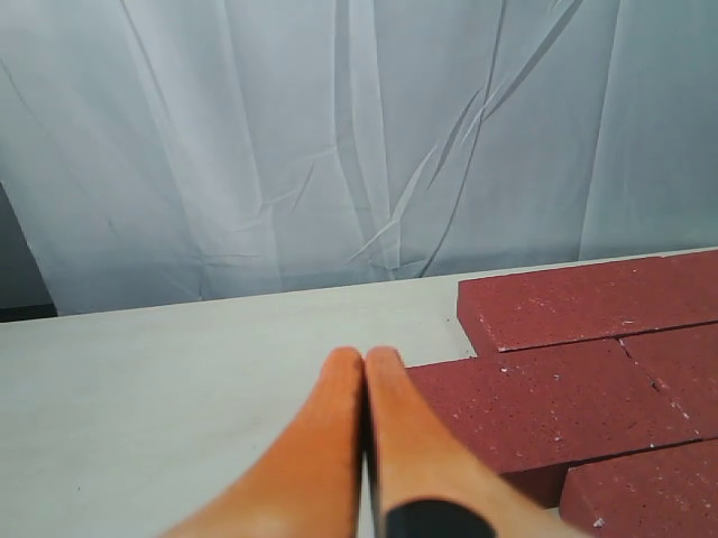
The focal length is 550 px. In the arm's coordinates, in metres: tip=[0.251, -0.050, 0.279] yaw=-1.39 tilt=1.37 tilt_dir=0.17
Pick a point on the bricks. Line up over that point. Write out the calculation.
Bricks: at (539, 391)
Where the gripper would land: below the image
Gap right in the image ≈ 0.155 m
Gap up in the image ≈ 0.240 m
Image right, in the arm's axes = (cos(yaw), sin(yaw)) = (cos(-1.39), sin(-1.39)) = (0.180, -0.984)
Image up, in the arm's axes = (-sin(yaw), cos(yaw)) = (0.984, 0.180)
Move = gap right × image right + gap up × image up = 0.155 × (0.180, -0.984) + 0.240 × (0.984, 0.180) = (0.264, -0.109) m
New position = tip + move = (0.251, -0.050) + (0.264, -0.109) = (0.515, -0.159) m
Length of the move = √(0.264² + (-0.109)²) = 0.286 m
Lined up before moving (within 0.02 m)? 0.286 ≥ 0.02, so no
